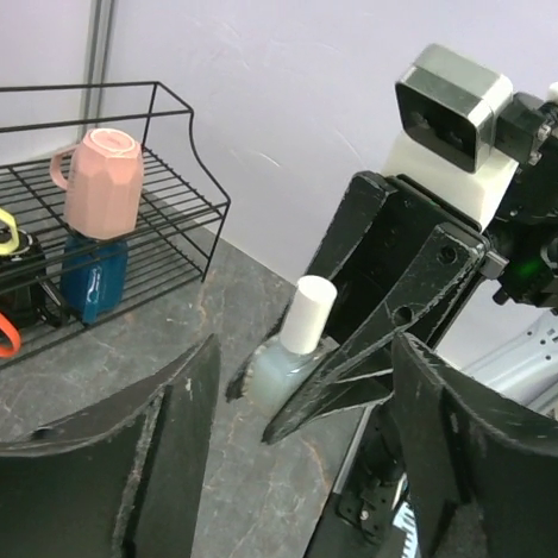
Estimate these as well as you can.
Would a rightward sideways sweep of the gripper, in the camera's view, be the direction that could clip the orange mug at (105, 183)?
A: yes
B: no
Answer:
B
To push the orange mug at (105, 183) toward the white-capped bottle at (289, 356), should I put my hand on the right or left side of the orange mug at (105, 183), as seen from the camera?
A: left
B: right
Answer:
A
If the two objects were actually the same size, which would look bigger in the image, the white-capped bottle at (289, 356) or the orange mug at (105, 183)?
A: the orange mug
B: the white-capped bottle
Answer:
B
